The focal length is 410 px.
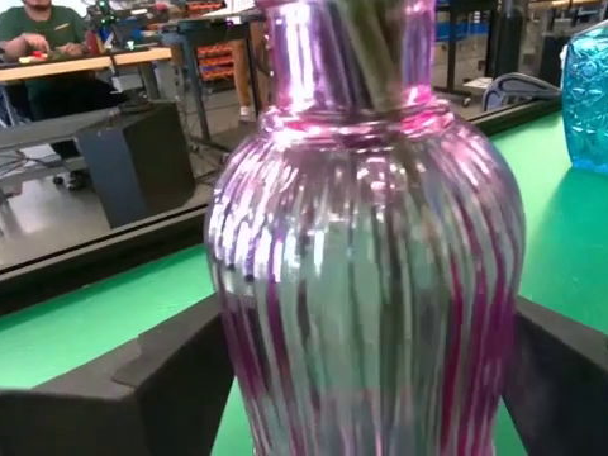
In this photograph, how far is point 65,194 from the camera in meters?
2.841

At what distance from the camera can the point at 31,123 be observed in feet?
7.806

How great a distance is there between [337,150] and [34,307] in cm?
22.8

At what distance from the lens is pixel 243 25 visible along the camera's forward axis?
10.178 feet

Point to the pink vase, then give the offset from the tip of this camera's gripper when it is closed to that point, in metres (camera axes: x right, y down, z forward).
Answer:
[365,291], offset (-0.005, -0.009, -0.040)

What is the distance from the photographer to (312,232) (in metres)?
0.070

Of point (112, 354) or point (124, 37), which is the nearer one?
point (112, 354)

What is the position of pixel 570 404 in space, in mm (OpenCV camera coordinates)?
(46, 31, 68)

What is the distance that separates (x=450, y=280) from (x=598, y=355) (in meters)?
0.027

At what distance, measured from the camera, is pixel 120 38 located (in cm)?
275.3

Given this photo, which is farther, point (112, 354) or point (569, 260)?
point (569, 260)

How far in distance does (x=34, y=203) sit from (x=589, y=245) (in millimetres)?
3193

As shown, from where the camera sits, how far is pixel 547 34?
360.8 centimetres

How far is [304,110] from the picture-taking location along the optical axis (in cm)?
7.7

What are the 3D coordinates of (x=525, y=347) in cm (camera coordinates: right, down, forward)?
(4.5, 2.4, 8.0)

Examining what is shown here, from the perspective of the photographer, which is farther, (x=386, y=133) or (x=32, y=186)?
(x=32, y=186)

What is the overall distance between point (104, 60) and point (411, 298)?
2715 mm

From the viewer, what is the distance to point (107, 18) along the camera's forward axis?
2.671 m
